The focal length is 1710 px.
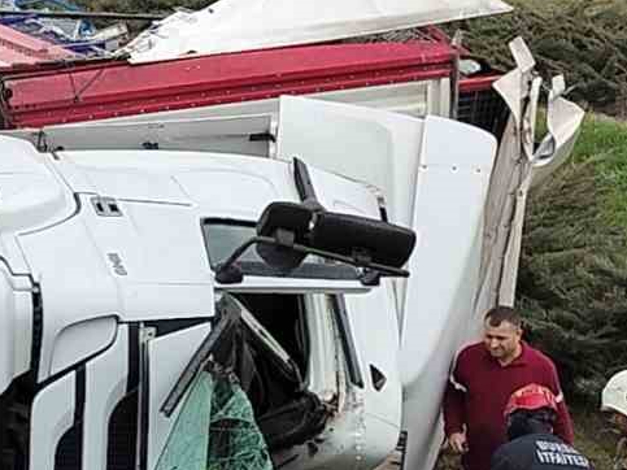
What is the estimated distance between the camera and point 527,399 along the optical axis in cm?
708

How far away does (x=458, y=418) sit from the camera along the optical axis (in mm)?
7378

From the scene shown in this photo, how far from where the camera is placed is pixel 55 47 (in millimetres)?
9016

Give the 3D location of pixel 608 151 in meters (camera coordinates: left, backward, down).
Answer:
(-2.51, -15.40, -0.73)

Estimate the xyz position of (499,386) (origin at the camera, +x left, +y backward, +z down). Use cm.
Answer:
(-75, -727, 62)

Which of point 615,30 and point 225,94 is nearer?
point 225,94

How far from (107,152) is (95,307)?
1769 mm

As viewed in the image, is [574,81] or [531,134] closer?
[531,134]

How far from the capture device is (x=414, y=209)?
25.4ft

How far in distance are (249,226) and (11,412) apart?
1.28 meters

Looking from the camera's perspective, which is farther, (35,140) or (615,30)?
(615,30)

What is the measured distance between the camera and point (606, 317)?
10.1 metres

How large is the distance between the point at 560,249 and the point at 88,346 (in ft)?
19.8

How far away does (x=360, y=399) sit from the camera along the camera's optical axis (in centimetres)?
626

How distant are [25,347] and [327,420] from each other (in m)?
1.31

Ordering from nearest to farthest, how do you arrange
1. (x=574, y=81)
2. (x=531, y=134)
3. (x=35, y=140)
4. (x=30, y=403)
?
(x=30, y=403) < (x=35, y=140) < (x=531, y=134) < (x=574, y=81)

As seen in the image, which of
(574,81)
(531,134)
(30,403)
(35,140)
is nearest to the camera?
(30,403)

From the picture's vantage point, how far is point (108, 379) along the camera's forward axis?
17.9 ft

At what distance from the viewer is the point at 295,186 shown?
21.9ft

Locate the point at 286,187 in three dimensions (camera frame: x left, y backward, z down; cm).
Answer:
(11, -666, -18)

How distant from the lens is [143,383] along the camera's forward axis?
5.51 meters

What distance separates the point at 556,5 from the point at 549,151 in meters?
11.0

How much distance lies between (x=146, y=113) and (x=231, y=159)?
125 centimetres
